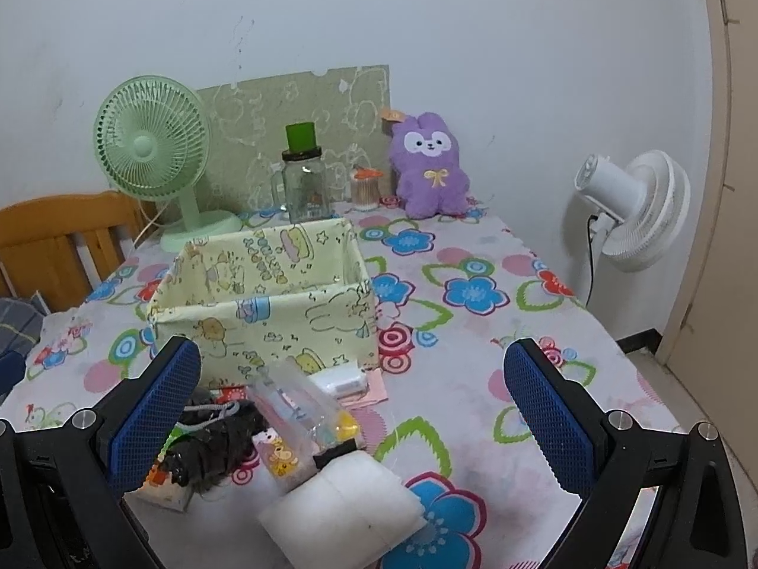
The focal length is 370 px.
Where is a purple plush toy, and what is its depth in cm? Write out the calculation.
Location: (425, 152)
Opposite edges: (398, 173), (458, 160)
Apparent size = √((458 - 398)² + (173 - 160)²) = 61 px
Physical size ≈ 11.6 cm
Depth = focal length · physical size / apparent size = 370 · 11.6 / 61 = 70.4 cm
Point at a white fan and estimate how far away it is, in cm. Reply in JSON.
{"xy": [643, 203], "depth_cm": 58.7}
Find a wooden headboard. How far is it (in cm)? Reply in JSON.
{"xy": [46, 232], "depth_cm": 73.5}
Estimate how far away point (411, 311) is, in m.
0.400
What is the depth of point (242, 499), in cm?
20.4
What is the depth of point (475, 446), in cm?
23.1
